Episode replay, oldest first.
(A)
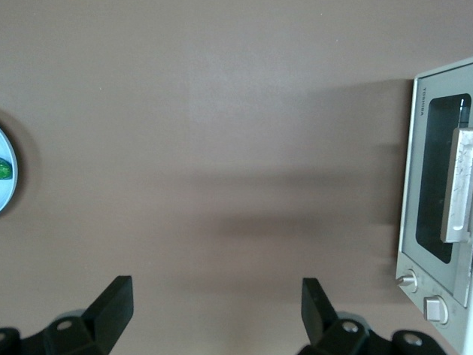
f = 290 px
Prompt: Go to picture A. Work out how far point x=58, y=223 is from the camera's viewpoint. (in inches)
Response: Roughly 22 inches.

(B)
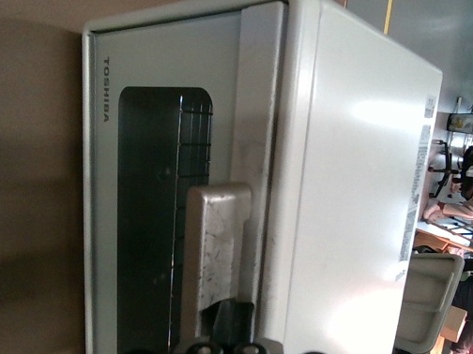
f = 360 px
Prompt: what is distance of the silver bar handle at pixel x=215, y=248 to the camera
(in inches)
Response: Approximately 6 inches.

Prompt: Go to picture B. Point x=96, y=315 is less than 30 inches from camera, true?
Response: Yes

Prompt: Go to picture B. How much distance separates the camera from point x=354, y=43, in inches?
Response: Its depth is about 7 inches.

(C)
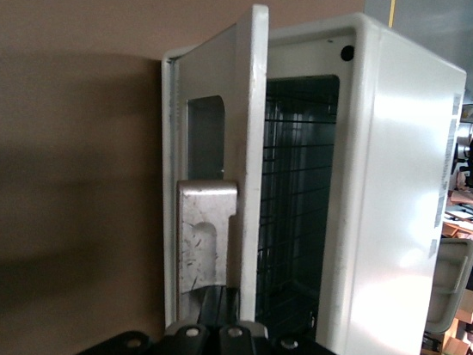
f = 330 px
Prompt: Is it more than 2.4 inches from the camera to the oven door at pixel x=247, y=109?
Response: Yes

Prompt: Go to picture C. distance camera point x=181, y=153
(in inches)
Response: Its depth is about 11 inches.

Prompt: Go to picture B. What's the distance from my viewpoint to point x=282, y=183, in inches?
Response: Maybe 6 inches.

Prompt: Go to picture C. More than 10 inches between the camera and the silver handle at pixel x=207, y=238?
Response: No

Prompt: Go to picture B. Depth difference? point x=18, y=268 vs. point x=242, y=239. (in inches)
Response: 5 inches.

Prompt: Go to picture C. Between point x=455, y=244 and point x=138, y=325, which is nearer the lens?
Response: Point x=138, y=325 is nearer the lens.

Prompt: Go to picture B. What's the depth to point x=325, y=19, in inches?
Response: Around 6 inches.

